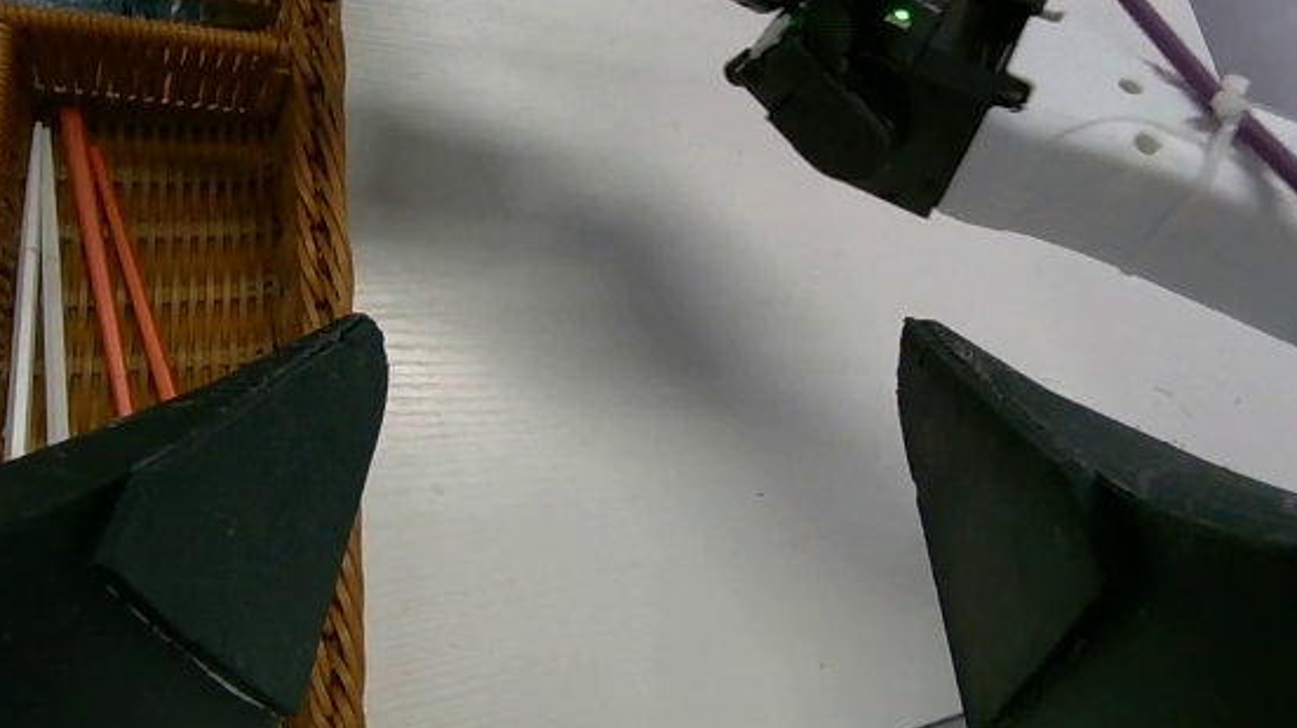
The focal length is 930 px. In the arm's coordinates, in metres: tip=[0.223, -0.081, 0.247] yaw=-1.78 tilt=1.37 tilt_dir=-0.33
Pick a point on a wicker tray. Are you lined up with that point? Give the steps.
Wicker tray: pixel (214, 125)
Going straight down, the gripper lands at: (330, 524)
Offset right in the picture: about -0.070 m
Offset up in the picture: about 0.144 m
Picture right, in the arm's axes = (cos(yaw), sin(yaw)) = (cos(-1.78), sin(-1.78)) = (-0.208, -0.978)
Picture up, in the arm's axes = (-sin(yaw), cos(yaw)) = (0.978, -0.208)
Move = offset right * picture right + offset up * picture up = -0.070 * (-0.208, -0.978) + 0.144 * (0.978, -0.208) = (0.155, 0.039) m
New position = tip + move = (0.223, -0.081) + (0.155, 0.039) = (0.378, -0.042) m
Distance to move = sqrt(0.155^2 + 0.039^2) = 0.160 m
Lined up (within 0.02 m)? 0.160 >= 0.02, so no
